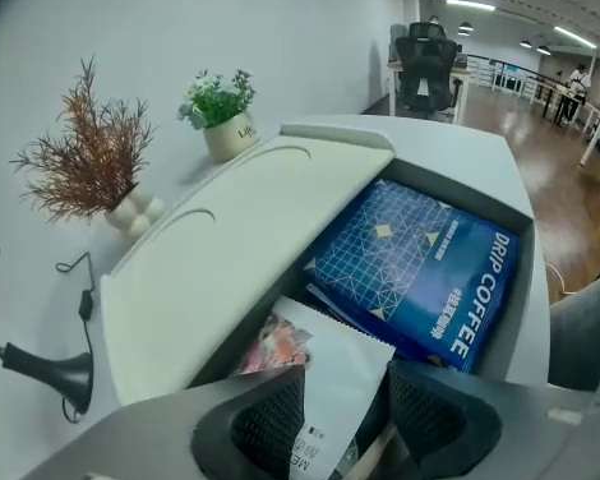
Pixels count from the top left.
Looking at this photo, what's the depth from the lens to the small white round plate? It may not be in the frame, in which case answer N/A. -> N/A
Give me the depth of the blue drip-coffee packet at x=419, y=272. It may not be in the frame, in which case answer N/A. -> 92mm.
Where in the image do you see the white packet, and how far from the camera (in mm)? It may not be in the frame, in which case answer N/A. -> x=328, y=373, 87mm
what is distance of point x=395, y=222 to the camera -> 115mm.
